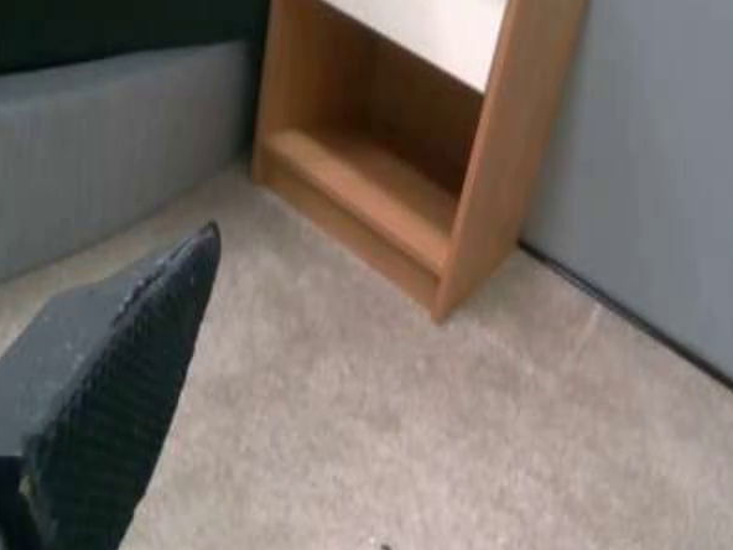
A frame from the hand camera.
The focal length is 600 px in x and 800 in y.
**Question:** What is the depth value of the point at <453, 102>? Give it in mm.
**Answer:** roughly 1130 mm

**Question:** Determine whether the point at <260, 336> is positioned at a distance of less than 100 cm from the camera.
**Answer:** yes

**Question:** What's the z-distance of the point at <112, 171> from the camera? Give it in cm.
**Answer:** roughly 81.2 cm

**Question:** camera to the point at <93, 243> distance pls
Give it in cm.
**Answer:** roughly 82.8 cm

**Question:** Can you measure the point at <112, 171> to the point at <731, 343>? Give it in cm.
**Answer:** roughly 98.6 cm

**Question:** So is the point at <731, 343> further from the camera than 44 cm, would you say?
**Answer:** yes

